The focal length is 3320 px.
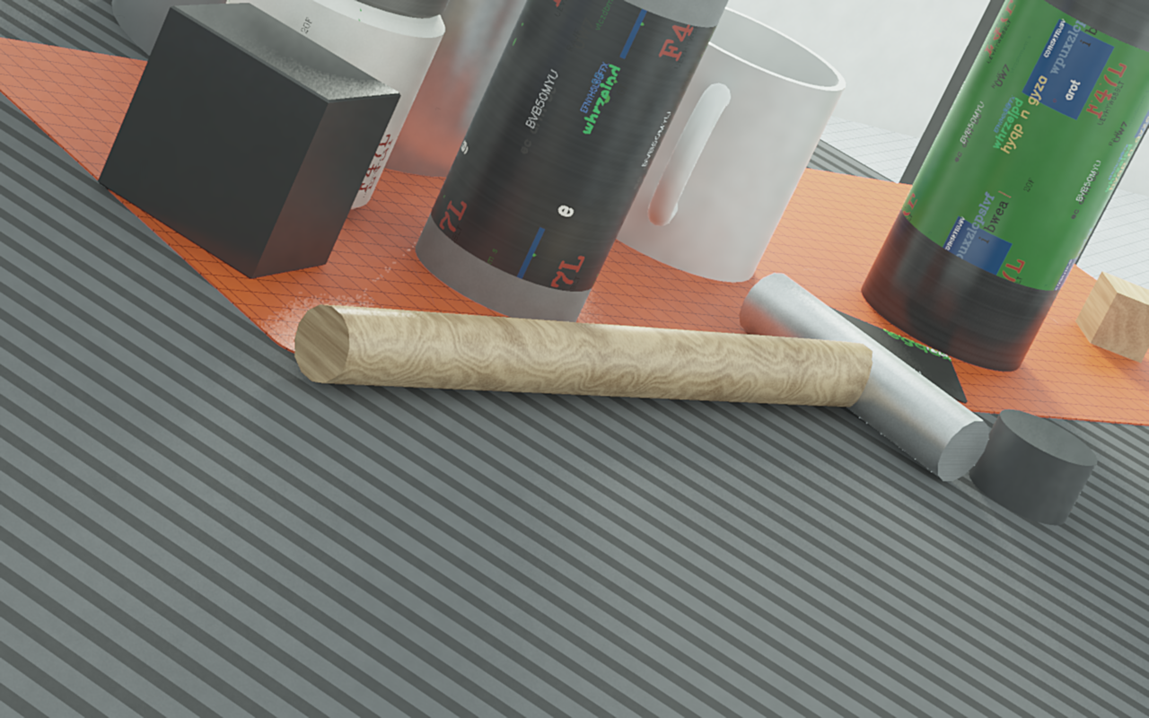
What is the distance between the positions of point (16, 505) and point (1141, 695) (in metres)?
0.423

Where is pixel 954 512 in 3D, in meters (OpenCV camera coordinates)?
(0.139, 0.056, 1.209)

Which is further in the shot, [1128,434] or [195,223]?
[1128,434]

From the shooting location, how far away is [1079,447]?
1.256m

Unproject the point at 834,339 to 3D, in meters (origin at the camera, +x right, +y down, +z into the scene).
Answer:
(0.099, -0.007, 1.260)

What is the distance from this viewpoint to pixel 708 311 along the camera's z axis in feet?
4.264

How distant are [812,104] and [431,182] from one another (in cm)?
15.7

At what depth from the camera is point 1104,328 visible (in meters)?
1.507

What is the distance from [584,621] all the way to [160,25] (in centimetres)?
40.7

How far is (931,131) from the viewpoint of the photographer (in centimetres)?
359.7

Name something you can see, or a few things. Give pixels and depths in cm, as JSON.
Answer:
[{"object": "mug", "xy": [733, 152], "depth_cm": 131.8}, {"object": "cylinder", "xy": [1033, 467], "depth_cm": 123.4}]

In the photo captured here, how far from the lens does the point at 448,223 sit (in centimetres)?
119.2

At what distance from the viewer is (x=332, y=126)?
1.099 meters

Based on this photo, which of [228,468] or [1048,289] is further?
[1048,289]

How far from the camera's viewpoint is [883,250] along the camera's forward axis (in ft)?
4.630

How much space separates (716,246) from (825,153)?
0.301 metres

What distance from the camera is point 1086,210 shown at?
1.379m

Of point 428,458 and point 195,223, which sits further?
point 195,223
